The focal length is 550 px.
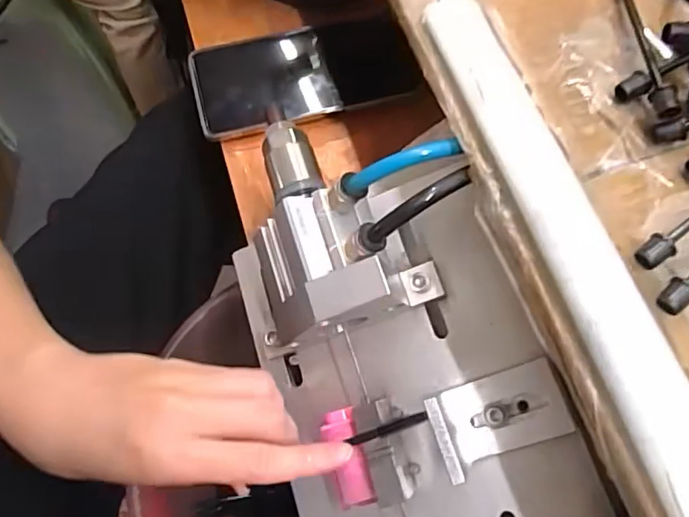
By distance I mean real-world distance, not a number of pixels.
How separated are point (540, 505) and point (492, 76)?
0.209 m

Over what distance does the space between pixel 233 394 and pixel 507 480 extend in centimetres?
14.8

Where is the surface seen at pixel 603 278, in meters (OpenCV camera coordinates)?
(0.097, 0.007, 0.208)

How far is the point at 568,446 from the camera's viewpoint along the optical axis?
0.906 feet

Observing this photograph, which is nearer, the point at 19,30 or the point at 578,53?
the point at 578,53

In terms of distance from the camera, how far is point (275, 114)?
31.9cm

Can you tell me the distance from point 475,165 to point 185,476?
184 mm

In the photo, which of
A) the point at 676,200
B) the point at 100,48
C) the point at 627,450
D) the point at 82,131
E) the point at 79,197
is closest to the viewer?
the point at 627,450

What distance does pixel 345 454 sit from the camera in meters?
0.249

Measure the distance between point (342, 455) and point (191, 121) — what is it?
0.351 m

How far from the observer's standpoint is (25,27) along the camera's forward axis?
1276mm

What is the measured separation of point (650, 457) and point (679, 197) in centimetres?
10.9

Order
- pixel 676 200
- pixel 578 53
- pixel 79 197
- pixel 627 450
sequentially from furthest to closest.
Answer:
pixel 79 197 > pixel 578 53 > pixel 676 200 > pixel 627 450

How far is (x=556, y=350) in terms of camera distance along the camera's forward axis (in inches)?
8.66

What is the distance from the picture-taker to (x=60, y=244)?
51.5 centimetres

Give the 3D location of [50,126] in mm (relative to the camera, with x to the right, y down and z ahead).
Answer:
(-658, -295, 1215)

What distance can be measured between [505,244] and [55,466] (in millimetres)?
223

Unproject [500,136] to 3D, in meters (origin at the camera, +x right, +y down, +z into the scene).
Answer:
(0.067, -0.052, 0.237)

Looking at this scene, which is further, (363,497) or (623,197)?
(363,497)

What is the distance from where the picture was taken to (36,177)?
1266 mm

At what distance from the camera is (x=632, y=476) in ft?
0.653

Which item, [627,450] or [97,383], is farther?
[97,383]

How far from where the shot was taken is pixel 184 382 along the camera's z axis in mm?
250
